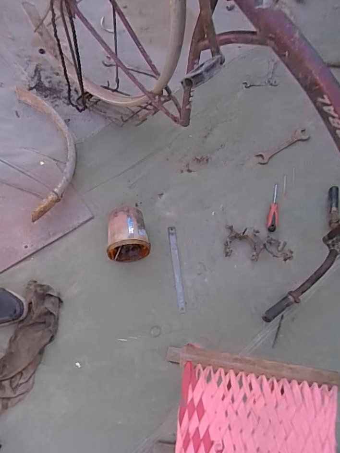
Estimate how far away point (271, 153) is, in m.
1.129
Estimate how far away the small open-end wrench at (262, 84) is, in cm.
124.0
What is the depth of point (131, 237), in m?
0.865
